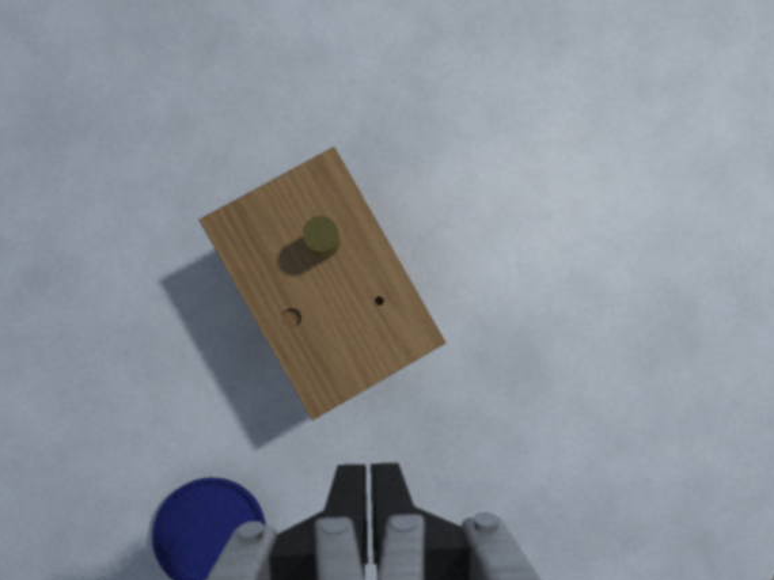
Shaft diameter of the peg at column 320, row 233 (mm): 15 mm
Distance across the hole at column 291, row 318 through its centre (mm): 9 mm
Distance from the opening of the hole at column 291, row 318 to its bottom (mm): 4 mm
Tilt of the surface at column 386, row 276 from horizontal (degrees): 0°
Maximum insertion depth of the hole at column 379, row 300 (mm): 6 mm
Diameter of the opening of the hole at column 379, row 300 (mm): 5 mm
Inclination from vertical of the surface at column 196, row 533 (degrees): 90°
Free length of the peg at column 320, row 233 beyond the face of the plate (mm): 25 mm
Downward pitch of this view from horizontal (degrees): 85°
